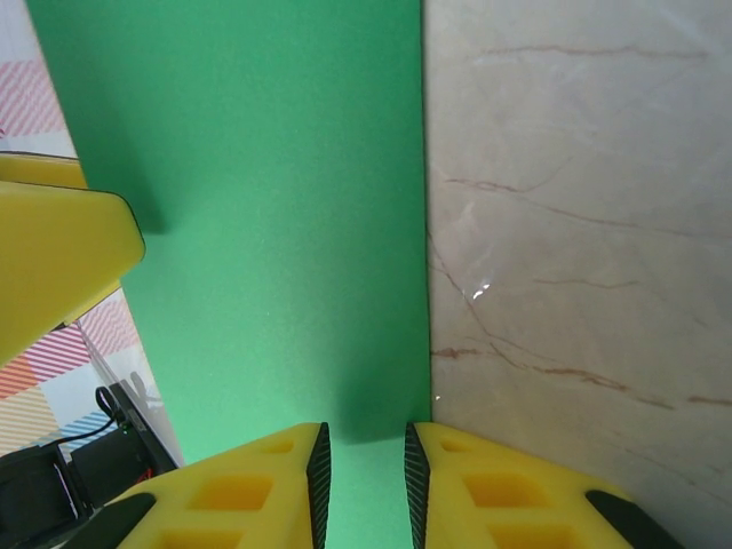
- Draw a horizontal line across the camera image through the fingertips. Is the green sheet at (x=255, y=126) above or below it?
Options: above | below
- above
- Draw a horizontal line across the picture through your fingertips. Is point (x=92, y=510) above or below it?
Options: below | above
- below
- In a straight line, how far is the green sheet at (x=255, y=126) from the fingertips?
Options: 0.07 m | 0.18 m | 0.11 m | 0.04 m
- 0.07 m
